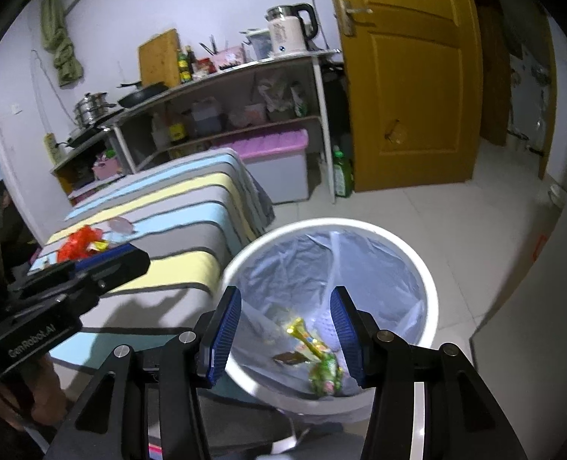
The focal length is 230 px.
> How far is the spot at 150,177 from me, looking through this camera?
0.492 meters or so.
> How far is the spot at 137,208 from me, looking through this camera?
0.377 meters or so.
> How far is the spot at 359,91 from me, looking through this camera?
0.837 meters or so.
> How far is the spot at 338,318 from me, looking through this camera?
0.102 meters or so.
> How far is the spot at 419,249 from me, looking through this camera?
0.820 meters or so.
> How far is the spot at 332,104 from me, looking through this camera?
1.062 meters or so.
